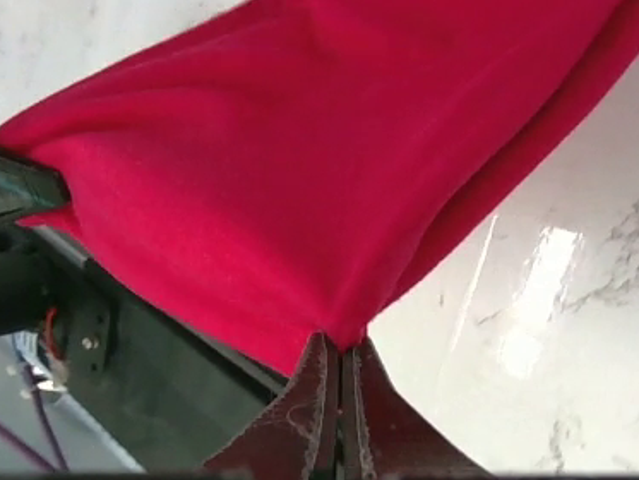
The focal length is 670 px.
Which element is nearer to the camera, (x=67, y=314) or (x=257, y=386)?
(x=257, y=386)

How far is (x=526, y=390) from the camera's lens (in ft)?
0.90

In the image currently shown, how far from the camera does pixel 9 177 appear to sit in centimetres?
24.5

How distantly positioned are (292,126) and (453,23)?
0.07 m

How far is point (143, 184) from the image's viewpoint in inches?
7.72

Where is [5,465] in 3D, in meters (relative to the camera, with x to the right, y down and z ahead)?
(-0.299, 0.216, 0.646)

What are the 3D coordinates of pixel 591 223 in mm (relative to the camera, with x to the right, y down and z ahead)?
(102, -6, 246)

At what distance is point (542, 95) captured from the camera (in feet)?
0.70

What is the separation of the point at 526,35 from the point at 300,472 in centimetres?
19.0

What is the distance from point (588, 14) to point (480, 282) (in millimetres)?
115

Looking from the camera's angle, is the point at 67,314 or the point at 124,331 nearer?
the point at 124,331

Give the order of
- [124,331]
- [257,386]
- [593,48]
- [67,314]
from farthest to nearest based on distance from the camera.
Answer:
[67,314] > [124,331] > [257,386] > [593,48]

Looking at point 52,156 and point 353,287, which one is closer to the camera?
point 353,287

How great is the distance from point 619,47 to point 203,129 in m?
0.14

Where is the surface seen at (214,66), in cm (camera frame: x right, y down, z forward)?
(-3.7, -6.2, 24.4)

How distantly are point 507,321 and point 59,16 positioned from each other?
14.98 inches

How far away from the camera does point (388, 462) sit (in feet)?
0.26

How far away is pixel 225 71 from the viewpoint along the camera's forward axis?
24.2cm

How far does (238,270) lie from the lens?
0.16 meters

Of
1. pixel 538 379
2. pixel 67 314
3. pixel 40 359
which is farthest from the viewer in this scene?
pixel 40 359

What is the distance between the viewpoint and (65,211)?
0.827 ft

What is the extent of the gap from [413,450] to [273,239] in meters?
0.08

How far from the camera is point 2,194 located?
0.25m
